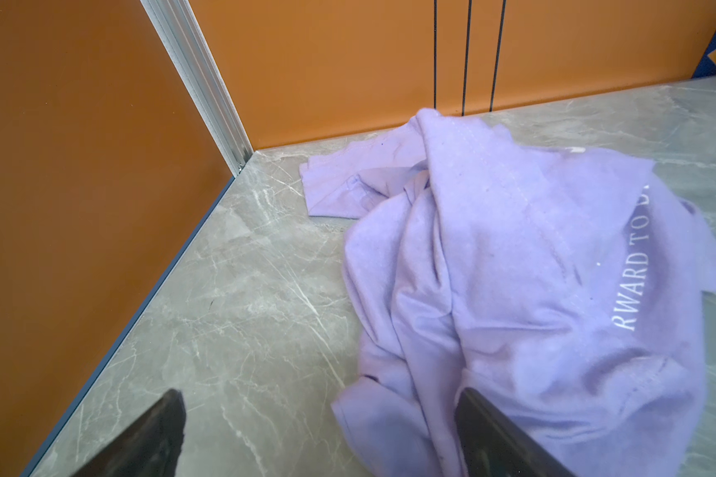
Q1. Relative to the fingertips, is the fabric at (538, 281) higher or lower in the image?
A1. higher

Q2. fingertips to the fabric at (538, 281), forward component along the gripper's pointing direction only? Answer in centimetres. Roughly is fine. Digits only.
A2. 5

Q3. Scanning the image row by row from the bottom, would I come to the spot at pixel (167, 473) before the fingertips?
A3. yes

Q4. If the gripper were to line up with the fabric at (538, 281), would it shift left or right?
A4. right

